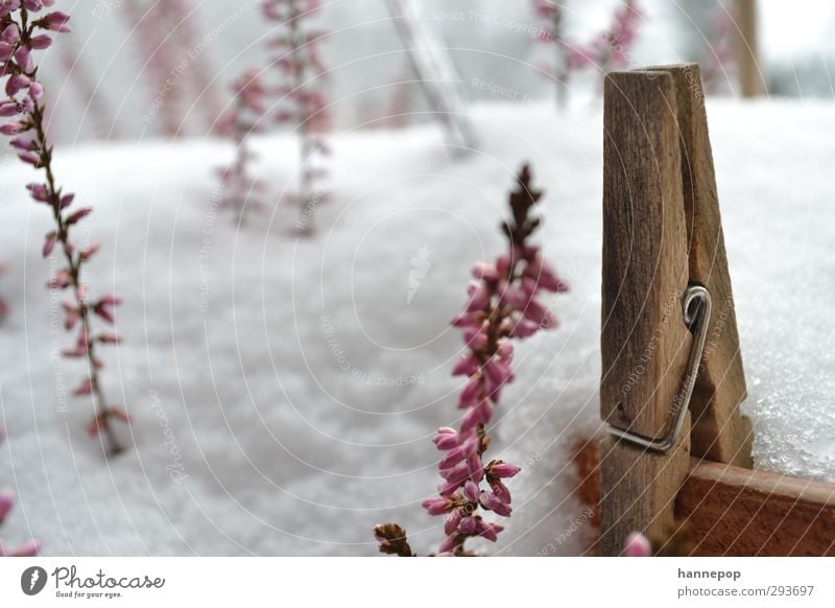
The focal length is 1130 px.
Can you tell how far the wooden clothes peg at x=663, y=302 is from the camera?
Options: 161 mm | 80 mm
161 mm
I want the depth gap: how far behind the metal spring wire of peg at x=683, y=399 is point x=75, y=438?
Options: 71 mm | 18 mm | 28 mm | 45 mm
45 mm
is the camera less than 80 mm away from the pink heather flower at x=491, y=376
Options: No | Yes
No
Estimate the distance from the camera to the heather stem at x=70, y=258.
Options: 193 mm | 1341 mm | 368 mm | 702 mm
193 mm
Please determine whether point x=770, y=241 is closer to the camera than point x=723, y=381.
Options: No | Yes
No
Please report the distance between the lens and point x=311, y=228.
Options: 260 mm | 129 mm | 64 mm | 32 mm
260 mm
